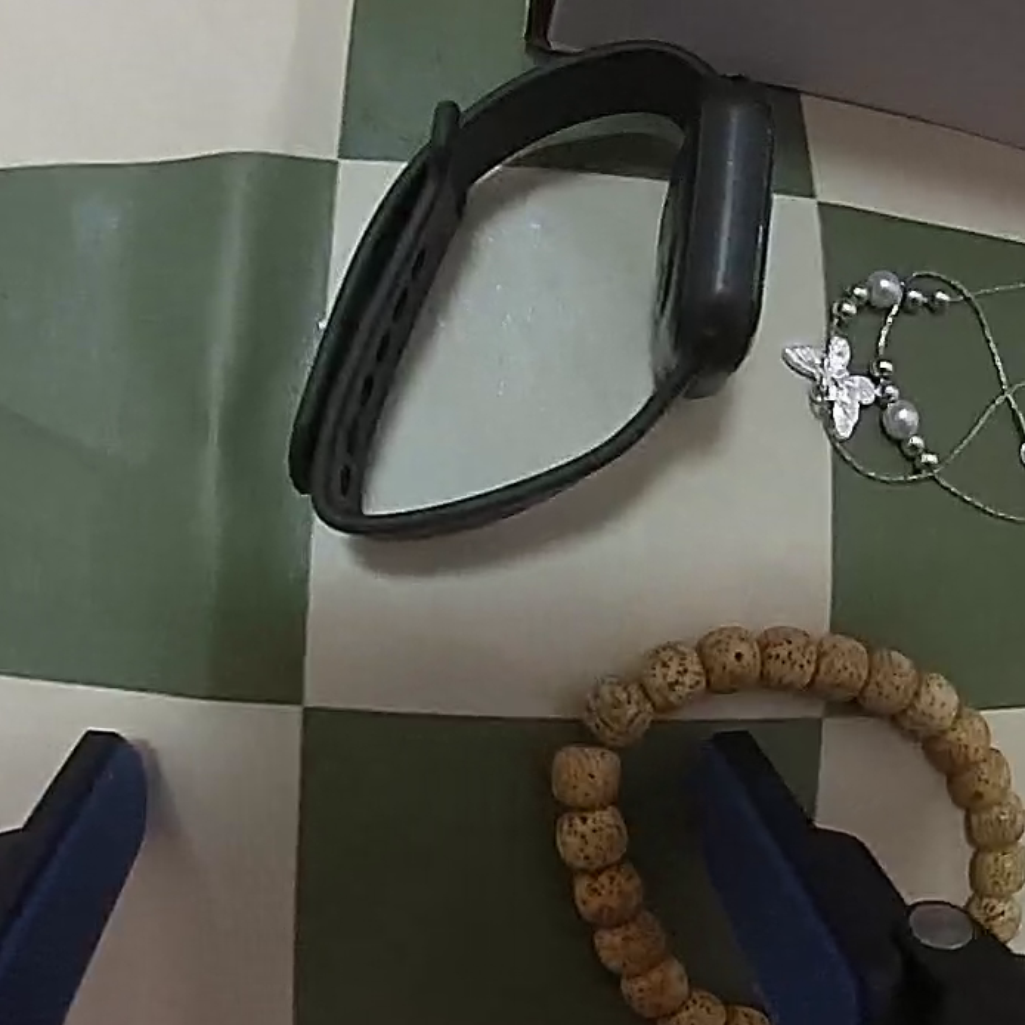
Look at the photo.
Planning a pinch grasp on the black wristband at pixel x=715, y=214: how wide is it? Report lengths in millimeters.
48
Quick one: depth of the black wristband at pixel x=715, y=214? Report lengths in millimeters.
95
